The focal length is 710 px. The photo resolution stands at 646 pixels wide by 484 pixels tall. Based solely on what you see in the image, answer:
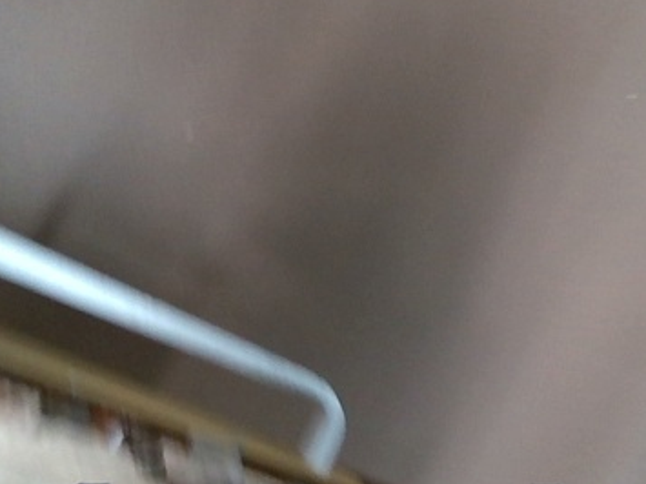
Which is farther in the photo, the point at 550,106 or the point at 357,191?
the point at 550,106

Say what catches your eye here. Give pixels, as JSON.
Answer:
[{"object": "handle", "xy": [110, 302]}]

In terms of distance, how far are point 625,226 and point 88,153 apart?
34.8 centimetres

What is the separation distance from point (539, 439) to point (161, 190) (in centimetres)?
30.1

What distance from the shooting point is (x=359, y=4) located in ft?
1.319

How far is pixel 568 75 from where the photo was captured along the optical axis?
0.449m

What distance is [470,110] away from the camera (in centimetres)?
43.0

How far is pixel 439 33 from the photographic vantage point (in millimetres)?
418

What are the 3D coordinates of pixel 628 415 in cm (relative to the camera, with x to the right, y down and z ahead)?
(22.2, 12.6, 49.6)

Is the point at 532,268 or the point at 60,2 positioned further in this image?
the point at 532,268

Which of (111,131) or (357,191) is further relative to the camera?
(357,191)

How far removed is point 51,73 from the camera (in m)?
0.360

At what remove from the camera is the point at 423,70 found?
16.46 inches

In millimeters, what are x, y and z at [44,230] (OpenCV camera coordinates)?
(-141, -6, 368)

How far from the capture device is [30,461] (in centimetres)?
27.7

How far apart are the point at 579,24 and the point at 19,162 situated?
34.4 centimetres

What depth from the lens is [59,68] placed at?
361 millimetres

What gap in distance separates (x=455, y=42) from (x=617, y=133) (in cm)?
13.5
